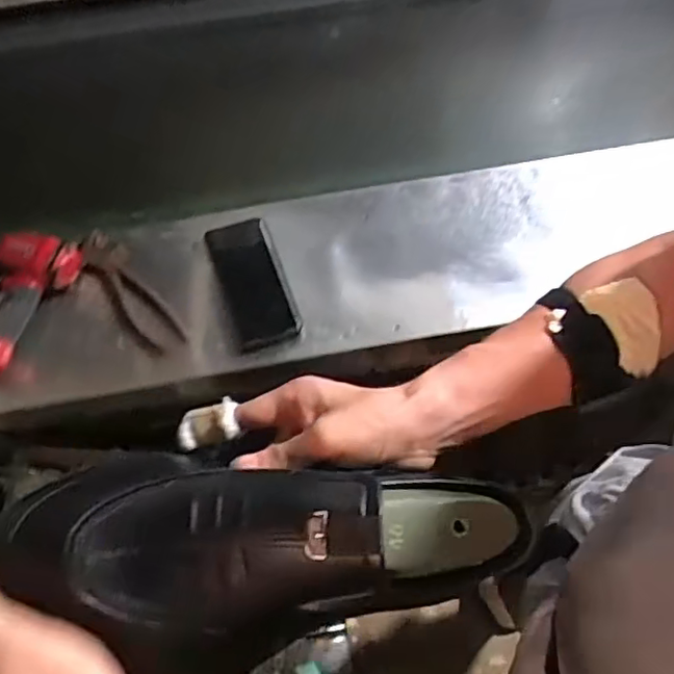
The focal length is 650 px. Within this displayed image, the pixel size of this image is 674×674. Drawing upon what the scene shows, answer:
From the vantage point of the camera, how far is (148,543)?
367 mm

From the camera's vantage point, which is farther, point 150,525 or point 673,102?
point 673,102

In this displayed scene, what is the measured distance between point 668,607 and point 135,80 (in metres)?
1.16

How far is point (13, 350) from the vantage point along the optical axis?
0.76 m

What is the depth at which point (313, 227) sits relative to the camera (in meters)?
0.85

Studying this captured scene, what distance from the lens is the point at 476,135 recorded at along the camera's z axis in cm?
121.2

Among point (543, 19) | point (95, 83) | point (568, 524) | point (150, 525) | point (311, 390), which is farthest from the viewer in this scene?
point (95, 83)

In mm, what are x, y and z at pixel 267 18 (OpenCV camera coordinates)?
(-112, -518, 1060)

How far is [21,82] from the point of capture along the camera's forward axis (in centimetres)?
115.8

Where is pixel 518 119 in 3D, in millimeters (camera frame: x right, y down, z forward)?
(329, -395, 1181)

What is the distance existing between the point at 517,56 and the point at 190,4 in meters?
0.54

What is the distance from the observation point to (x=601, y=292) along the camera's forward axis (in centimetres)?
45.8

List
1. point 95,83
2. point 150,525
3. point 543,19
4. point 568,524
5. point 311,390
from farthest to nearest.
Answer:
point 95,83 > point 543,19 > point 568,524 > point 311,390 > point 150,525

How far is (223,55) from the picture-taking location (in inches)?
43.62

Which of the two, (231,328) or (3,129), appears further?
(3,129)

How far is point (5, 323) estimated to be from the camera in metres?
0.79

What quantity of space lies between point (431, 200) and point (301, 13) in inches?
17.36

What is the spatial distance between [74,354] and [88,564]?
0.48m

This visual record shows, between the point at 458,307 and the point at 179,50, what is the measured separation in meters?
0.69

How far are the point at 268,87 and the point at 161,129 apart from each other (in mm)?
256

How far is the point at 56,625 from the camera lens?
1.089 feet

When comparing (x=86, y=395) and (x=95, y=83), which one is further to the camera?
(x=95, y=83)

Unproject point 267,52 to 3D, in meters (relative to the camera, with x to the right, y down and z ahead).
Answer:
(-0.116, -0.479, 1.097)
